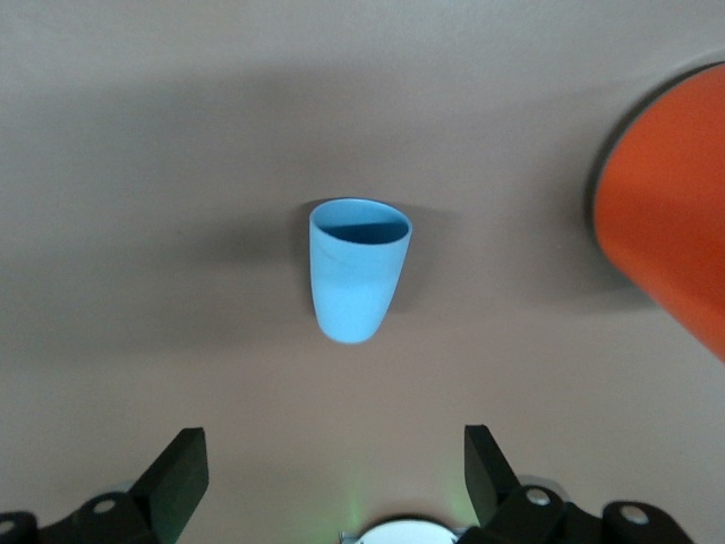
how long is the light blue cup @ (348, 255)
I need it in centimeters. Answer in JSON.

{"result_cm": 12.0}

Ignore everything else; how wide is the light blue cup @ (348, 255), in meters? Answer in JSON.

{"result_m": 0.071}

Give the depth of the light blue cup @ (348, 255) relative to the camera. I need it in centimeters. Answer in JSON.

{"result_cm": 31.4}

